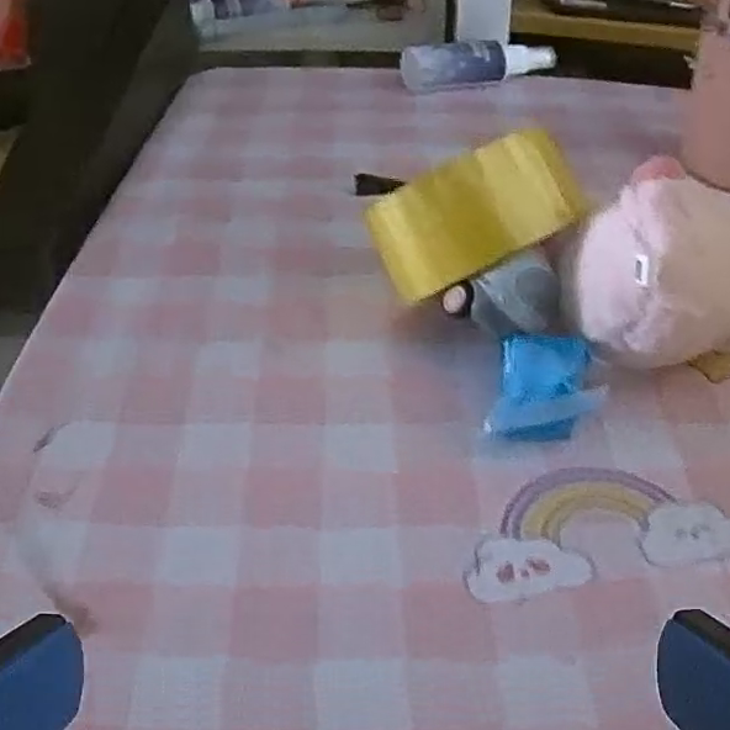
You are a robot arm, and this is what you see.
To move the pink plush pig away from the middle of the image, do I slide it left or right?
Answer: right
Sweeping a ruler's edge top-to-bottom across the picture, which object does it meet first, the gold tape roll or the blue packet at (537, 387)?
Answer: the gold tape roll
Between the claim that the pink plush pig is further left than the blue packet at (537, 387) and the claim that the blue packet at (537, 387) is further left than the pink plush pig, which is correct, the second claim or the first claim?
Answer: the second claim
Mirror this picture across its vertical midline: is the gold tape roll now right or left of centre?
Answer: left
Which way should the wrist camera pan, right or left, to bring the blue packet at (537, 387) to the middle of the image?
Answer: right
